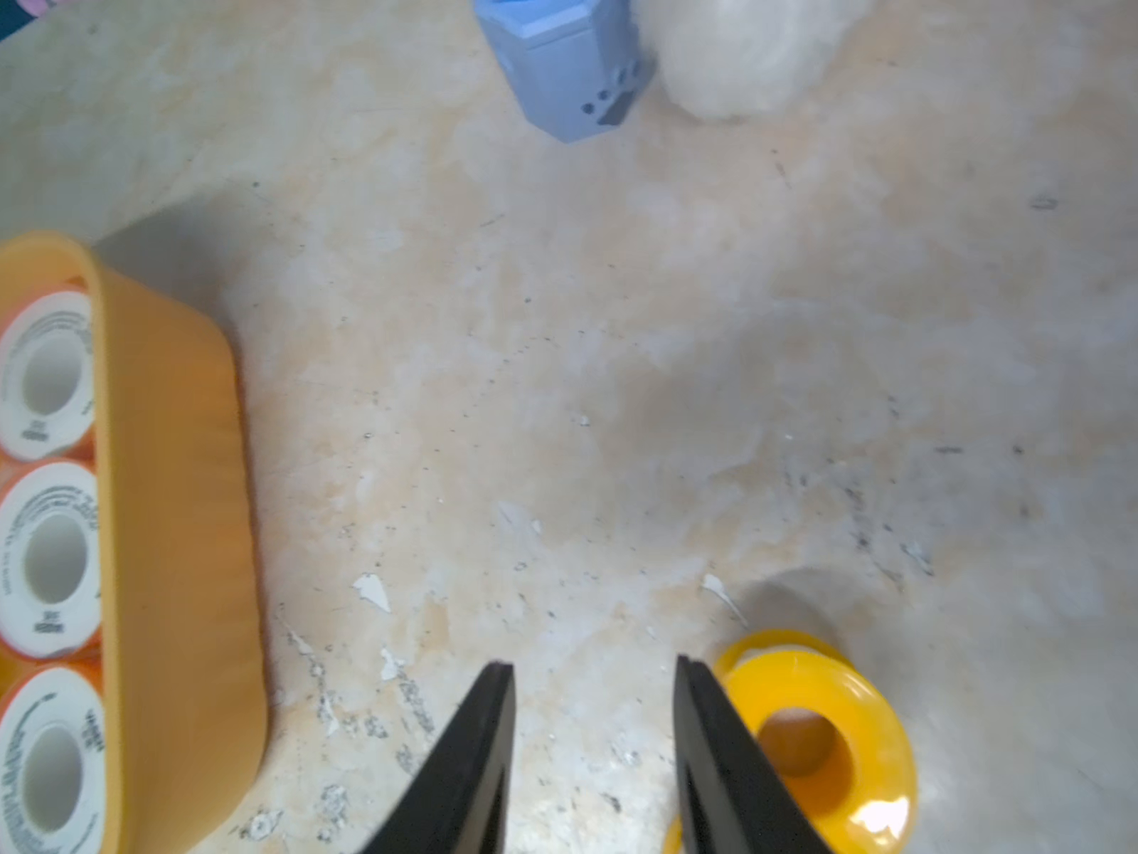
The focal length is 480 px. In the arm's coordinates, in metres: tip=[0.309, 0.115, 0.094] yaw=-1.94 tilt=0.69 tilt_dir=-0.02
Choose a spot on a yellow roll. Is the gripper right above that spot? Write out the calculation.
Yellow roll: at (853, 787)
Where the gripper would land: (639, 608)
Offset right in the picture ≈ 0.062 m
Offset up in the picture ≈ -0.037 m
Picture right, in the arm's axes = (cos(yaw), sin(yaw)) = (cos(-1.94), sin(-1.94)) = (-0.361, -0.933)
Picture up, in the arm's axes = (-sin(yaw), cos(yaw)) = (0.933, -0.361)
Move = offset right × picture right + offset up × picture up = 0.062 × (-0.361, -0.933) + (-0.037) × (0.933, -0.361) = (-0.057, -0.044) m
Goal = tip + move = (0.309, 0.115) + (-0.057, -0.044) = (0.252, 0.071) m
Distance to move = √((-0.057)² + (-0.044)²) = 0.072 m
Lined up (within 0.02 m)? 0.072 ≥ 0.02, so no
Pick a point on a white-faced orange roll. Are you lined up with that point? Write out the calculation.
White-faced orange roll: at (43, 749)
Where the gripper would land: (639, 608)
Offset right in the picture ≈ -0.205 m
Offset up in the picture ≈ -0.046 m
Picture right, in the arm's axes = (cos(yaw), sin(yaw)) = (cos(-1.94), sin(-1.94)) = (-0.361, -0.933)
Picture up, in the arm's axes = (-sin(yaw), cos(yaw)) = (0.933, -0.361)
Move = offset right × picture right + offset up × picture up = -0.205 × (-0.361, -0.933) + (-0.046) × (0.933, -0.361) = (0.031, 0.208) m
Goal = tip + move = (0.309, 0.115) + (0.031, 0.208) = (0.340, 0.323) m
Distance to move = √(0.031² + 0.208²) = 0.210 m
Lined up (within 0.02 m)? 0.210 ≥ 0.02, so no
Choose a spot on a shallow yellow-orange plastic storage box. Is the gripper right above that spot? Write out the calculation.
Shallow yellow-orange plastic storage box: at (181, 600)
Where the gripper would land: (639, 608)
Offset right in the picture ≈ -0.159 m
Offset up in the picture ≈ 0.002 m
Picture right, in the arm's axes = (cos(yaw), sin(yaw)) = (cos(-1.94), sin(-1.94)) = (-0.361, -0.933)
Picture up, in the arm's axes = (-sin(yaw), cos(yaw)) = (0.933, -0.361)
Move = offset right × picture right + offset up × picture up = -0.159 × (-0.361, -0.933) + 0.002 × (0.933, -0.361) = (0.059, 0.148) m
Goal = tip + move = (0.309, 0.115) + (0.059, 0.148) = (0.368, 0.263) m
Distance to move = √(0.059² + 0.148²) = 0.159 m
Lined up (within 0.02 m)? 0.159 ≥ 0.02, so no
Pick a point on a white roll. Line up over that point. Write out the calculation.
White roll: at (38, 549)
Where the gripper would land: (639, 608)
Offset right in the picture ≈ -0.227 m
Offset up in the picture ≈ 0.016 m
Picture right, in the arm's axes = (cos(yaw), sin(yaw)) = (cos(-1.94), sin(-1.94)) = (-0.361, -0.933)
Picture up, in the arm's axes = (-sin(yaw), cos(yaw)) = (0.933, -0.361)
Move = offset right × picture right + offset up × picture up = -0.227 × (-0.361, -0.933) + 0.016 × (0.933, -0.361) = (0.097, 0.206) m
Goal = tip + move = (0.309, 0.115) + (0.097, 0.206) = (0.406, 0.321) m
Distance to move = √(0.097² + 0.206²) = 0.228 m
Lined up to begin with (within 0.02 m)? 0.228 ≥ 0.02, so no
